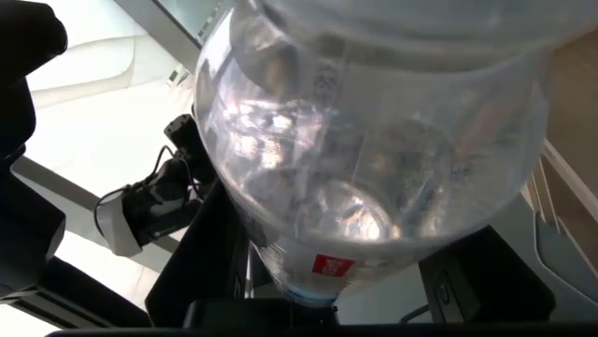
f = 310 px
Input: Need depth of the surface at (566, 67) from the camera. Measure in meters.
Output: 0.646 meters
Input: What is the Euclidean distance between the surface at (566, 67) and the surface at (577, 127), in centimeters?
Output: 18.1 centimeters
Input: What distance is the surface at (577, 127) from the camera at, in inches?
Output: 21.7 inches
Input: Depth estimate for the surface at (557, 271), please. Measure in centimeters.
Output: 94.1 centimeters
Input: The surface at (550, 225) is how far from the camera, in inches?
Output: 38.3 inches
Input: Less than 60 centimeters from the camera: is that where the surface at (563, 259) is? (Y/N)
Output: N
